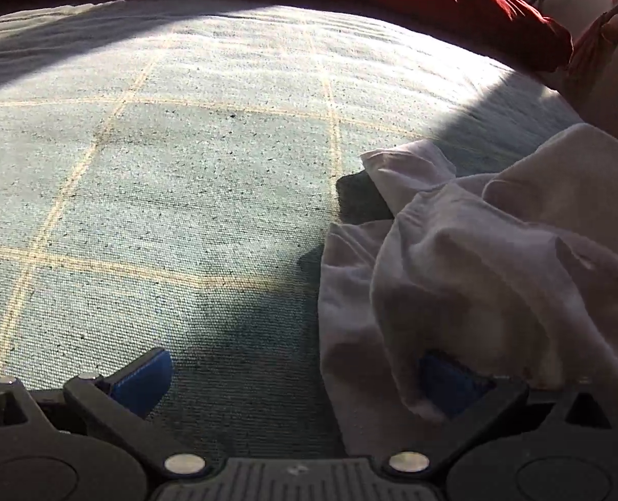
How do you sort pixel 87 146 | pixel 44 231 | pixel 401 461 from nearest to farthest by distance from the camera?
1. pixel 401 461
2. pixel 44 231
3. pixel 87 146

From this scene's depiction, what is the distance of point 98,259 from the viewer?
167mm

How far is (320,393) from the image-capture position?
0.152 metres

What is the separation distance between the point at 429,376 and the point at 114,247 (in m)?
0.155

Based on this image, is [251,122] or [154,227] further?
[251,122]

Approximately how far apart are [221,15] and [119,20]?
0.448ft

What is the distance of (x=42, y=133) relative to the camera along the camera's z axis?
0.216 m

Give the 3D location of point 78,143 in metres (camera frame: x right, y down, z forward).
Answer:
(-0.154, -0.074, 0.217)

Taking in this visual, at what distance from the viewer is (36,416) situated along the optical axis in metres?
0.062

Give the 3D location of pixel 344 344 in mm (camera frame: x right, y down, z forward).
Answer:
(15, 39, 154)

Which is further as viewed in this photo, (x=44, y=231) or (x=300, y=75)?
(x=300, y=75)

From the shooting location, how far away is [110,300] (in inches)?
6.14

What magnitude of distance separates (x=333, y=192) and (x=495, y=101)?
0.357m

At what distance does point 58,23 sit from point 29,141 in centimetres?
32.3

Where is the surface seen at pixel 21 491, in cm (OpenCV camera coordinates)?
(-4.8, 4.0, 4.0)

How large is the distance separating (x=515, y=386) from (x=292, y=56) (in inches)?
14.74

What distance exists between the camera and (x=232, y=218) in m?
0.203

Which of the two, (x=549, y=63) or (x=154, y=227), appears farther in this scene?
(x=549, y=63)

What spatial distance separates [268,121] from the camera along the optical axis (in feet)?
0.881

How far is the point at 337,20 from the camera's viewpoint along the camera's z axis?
49.5cm

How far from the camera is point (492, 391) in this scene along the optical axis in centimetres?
8.3

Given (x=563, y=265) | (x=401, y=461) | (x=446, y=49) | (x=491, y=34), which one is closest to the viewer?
(x=401, y=461)

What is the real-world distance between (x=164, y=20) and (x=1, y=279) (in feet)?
1.287
